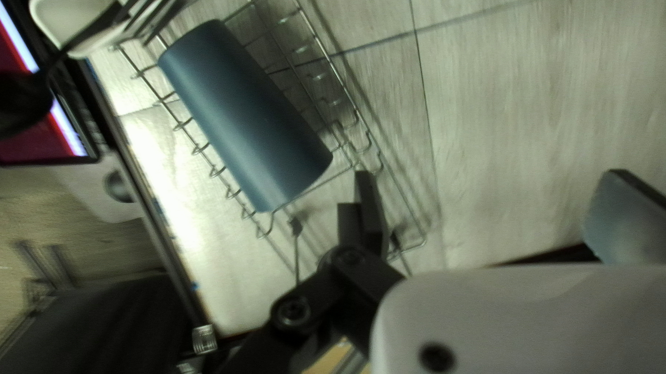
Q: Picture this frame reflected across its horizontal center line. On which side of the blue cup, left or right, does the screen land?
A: left
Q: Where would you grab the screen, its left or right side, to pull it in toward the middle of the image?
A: right
